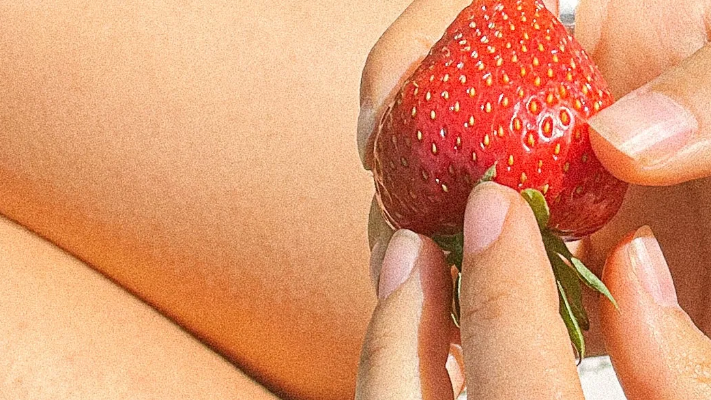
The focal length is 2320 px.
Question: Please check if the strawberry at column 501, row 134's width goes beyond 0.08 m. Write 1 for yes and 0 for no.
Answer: 0

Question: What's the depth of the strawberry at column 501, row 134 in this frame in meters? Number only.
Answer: 0.351

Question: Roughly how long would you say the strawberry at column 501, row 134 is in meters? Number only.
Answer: 0.056

